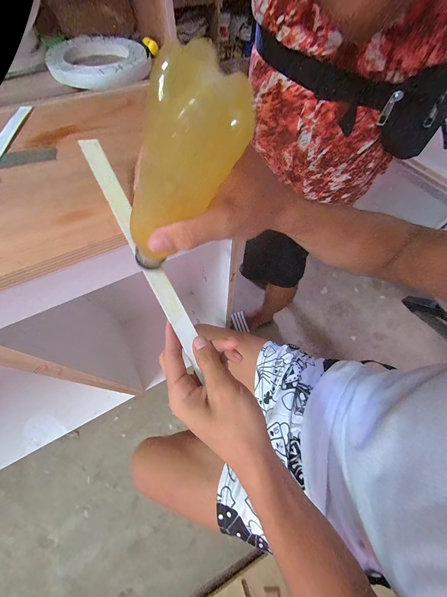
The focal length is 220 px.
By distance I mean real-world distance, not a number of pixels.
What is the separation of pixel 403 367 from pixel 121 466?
1.33 m

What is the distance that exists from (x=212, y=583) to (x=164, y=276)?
1099 millimetres

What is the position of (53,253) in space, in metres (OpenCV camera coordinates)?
(-0.191, -0.050, 0.242)

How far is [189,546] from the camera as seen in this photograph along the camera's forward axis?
77.3 cm

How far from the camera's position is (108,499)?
2.667 feet

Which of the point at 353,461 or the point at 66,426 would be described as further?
the point at 66,426

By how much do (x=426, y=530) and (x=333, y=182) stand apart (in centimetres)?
47.4

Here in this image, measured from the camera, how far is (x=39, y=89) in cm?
58.1

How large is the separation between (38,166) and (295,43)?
401 mm

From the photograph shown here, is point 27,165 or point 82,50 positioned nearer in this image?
point 27,165

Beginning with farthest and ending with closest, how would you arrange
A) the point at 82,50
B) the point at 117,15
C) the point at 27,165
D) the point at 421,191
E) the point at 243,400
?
the point at 421,191 → the point at 117,15 → the point at 82,50 → the point at 27,165 → the point at 243,400

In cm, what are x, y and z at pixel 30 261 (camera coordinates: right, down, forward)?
(-21.0, -4.0, 23.5)

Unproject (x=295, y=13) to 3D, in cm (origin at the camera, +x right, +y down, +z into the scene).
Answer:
(9.3, -36.8, 27.9)

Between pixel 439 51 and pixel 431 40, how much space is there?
27 mm

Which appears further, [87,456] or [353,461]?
[87,456]

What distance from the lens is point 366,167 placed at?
15.42 inches

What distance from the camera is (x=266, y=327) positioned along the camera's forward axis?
1099 mm

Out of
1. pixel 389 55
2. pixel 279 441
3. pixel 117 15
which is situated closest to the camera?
pixel 389 55

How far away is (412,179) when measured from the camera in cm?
124.7

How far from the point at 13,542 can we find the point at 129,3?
1.81 metres

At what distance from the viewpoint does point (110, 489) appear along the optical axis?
2.717 ft

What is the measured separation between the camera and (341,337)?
1133 mm

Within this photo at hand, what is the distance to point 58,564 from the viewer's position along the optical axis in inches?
29.01
